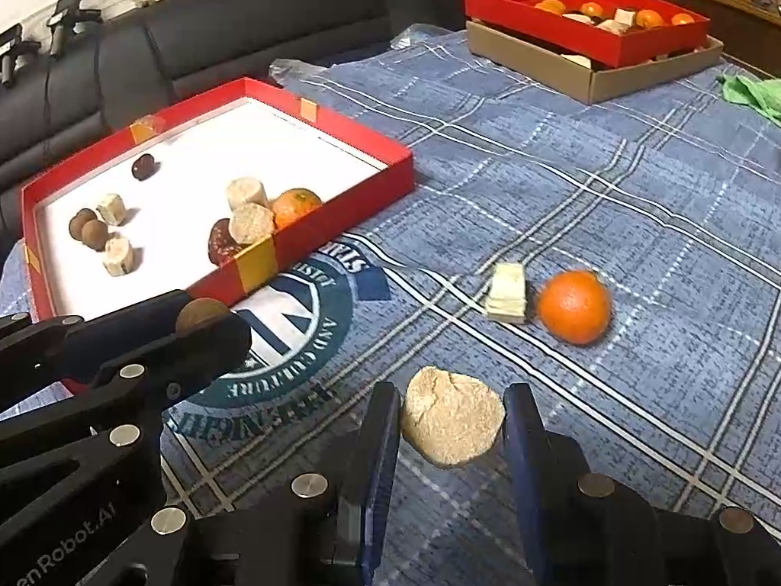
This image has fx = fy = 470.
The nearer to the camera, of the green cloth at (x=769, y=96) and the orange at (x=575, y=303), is the orange.
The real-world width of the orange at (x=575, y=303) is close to 0.033 m.
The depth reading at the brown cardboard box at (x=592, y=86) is 0.409 m.
